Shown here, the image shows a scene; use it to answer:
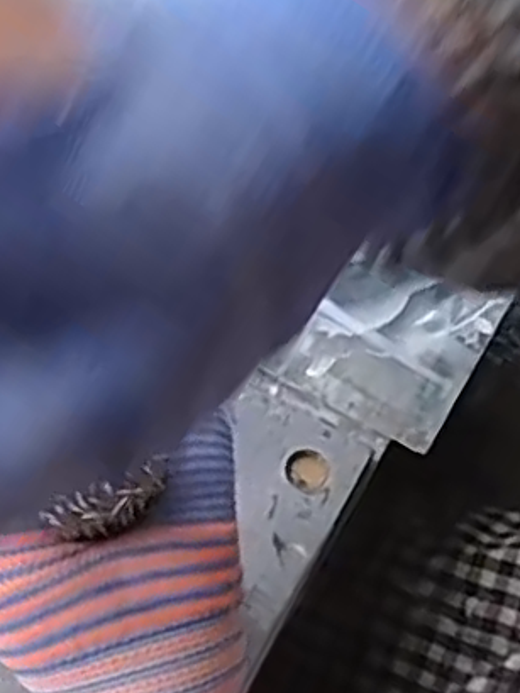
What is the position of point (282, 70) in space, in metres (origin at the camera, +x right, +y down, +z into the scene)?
(0.003, -0.044, 0.160)

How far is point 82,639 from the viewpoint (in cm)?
25.7

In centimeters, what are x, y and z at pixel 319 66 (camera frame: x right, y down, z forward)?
(1.0, -4.6, 16.3)

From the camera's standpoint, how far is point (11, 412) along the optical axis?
0.112 m

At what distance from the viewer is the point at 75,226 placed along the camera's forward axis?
0.120 metres

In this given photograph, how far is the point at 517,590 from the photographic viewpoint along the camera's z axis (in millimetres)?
516

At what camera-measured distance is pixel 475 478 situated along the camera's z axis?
3.859 feet

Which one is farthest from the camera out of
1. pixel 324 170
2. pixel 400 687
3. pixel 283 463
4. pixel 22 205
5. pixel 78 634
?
pixel 400 687

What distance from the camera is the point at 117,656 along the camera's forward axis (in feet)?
0.849

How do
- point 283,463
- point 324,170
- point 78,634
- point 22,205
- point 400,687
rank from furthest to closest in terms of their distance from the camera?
point 400,687 > point 283,463 > point 78,634 > point 324,170 > point 22,205

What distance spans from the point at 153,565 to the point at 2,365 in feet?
0.528

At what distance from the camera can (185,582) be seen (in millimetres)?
265

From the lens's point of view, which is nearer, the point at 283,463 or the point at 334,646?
the point at 283,463

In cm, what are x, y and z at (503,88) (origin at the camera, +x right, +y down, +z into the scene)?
(4.1, -4.3, 16.8)

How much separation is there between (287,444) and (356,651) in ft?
0.502

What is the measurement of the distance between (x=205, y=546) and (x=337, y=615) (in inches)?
11.87

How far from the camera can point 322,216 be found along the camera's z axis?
0.521ft

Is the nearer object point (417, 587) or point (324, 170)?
point (324, 170)

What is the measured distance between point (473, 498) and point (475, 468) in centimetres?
3.7

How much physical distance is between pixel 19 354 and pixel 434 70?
0.297 ft

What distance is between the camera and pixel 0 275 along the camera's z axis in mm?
114

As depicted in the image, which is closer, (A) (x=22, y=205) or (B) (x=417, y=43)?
(A) (x=22, y=205)
